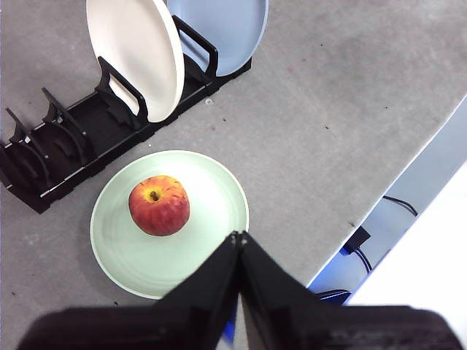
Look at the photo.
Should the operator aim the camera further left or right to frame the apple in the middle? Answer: left
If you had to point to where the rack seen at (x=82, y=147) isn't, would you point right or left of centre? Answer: right
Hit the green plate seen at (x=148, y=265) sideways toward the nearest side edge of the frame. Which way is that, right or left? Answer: left
